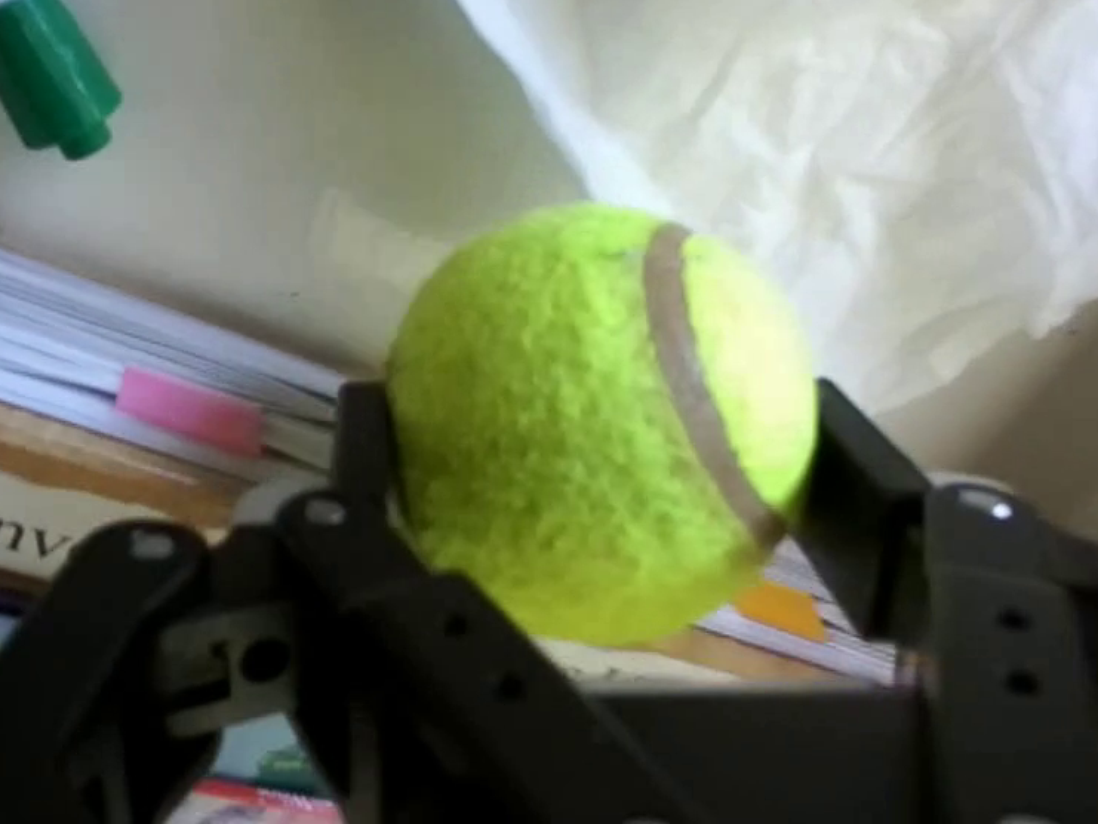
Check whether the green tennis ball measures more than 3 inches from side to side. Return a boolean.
False
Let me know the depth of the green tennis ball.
About 5.3 inches
